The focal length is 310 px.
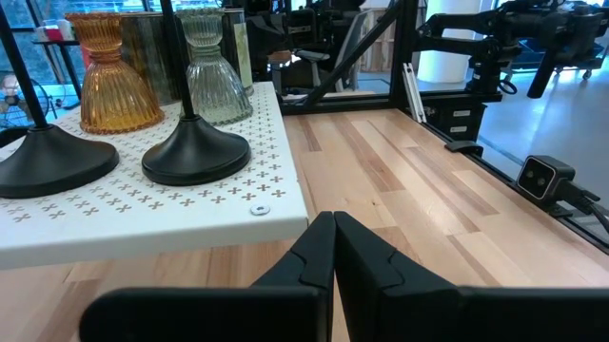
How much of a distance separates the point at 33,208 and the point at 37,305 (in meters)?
0.18

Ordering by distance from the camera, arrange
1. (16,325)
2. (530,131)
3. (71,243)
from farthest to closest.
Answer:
(530,131), (16,325), (71,243)

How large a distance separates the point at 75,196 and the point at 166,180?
0.163 ft

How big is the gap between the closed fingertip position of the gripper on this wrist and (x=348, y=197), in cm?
32.8

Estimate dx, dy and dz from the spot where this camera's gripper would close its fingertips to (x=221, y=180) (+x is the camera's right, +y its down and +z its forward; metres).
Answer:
(-0.061, -0.016, 0.073)

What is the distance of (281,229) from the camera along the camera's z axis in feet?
0.50

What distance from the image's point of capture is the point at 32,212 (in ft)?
0.52

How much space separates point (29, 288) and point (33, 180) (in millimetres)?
203

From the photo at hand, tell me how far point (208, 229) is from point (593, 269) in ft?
1.23

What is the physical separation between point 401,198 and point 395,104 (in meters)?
0.43

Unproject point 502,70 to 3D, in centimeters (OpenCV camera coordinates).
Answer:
(50.7, -27.1, 78.8)

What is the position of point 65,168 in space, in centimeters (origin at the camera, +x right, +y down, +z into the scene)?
(-14.3, -0.4, 18.1)

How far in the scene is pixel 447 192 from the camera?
17.15 inches

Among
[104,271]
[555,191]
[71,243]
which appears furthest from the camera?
[555,191]

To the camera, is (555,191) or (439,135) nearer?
(555,191)

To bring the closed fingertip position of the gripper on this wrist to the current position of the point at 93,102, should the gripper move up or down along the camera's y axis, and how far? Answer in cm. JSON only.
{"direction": "up", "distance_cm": 8.3}

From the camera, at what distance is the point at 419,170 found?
0.50 meters

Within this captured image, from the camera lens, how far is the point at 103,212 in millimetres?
157

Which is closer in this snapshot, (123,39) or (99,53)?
(99,53)

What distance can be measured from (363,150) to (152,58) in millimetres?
374

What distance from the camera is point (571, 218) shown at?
370 mm

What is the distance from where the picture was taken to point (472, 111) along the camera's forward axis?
2.699 ft

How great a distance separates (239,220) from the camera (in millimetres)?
147

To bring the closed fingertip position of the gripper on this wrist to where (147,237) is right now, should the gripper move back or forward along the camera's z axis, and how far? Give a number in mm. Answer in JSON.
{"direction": "forward", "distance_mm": 33}

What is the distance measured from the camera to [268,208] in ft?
0.51

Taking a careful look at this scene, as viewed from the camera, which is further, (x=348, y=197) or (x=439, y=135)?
(x=439, y=135)

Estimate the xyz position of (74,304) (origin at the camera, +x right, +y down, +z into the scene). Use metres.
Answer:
(-0.211, 0.118, 0.277)
